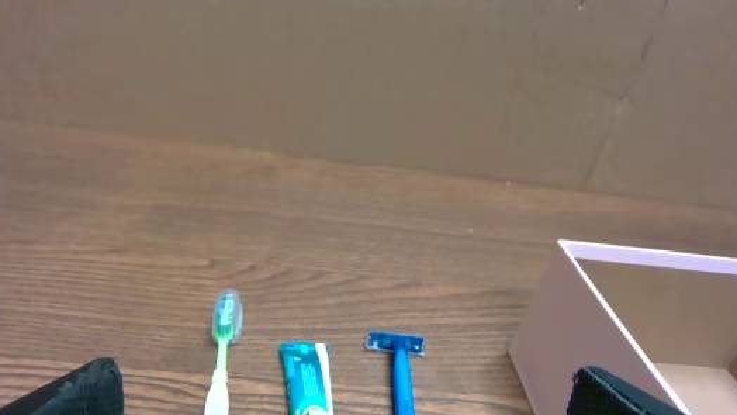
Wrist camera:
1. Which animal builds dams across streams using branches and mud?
A beaver
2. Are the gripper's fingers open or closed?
Wide open
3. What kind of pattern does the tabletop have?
Brown wood grain
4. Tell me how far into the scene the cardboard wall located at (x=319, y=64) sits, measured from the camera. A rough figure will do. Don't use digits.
fifty-five centimetres
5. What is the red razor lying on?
The razor is blue, and it's on a wooden surface.
